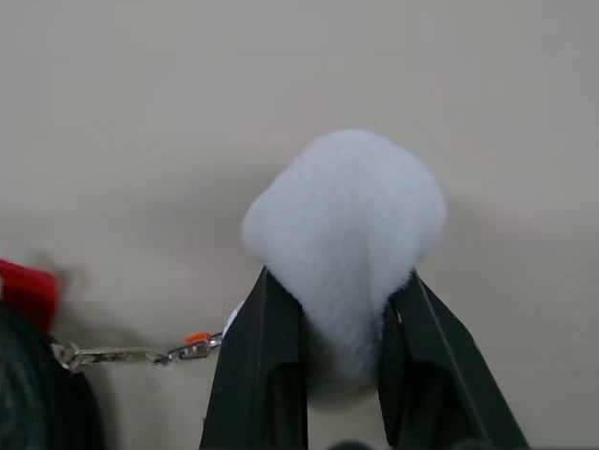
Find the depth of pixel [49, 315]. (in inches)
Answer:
4.8 in from the camera.
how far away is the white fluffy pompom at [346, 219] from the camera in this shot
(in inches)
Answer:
I'd estimate 2.6 in.
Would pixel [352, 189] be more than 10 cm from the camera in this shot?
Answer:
no
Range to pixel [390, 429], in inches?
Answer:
Roughly 2.5 in from the viewpoint.
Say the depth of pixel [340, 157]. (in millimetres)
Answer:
The depth is 71 mm.
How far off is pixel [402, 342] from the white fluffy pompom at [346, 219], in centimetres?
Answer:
It's about 2.2 cm.
